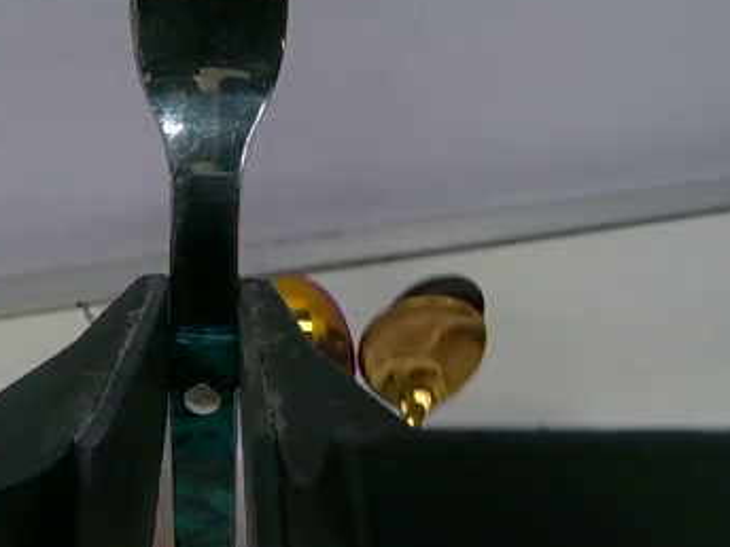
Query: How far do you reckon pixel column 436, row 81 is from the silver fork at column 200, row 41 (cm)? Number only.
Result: 31.7
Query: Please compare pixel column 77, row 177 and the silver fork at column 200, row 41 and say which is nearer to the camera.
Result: silver fork at column 200, row 41
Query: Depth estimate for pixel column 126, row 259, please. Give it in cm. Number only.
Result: 47.9
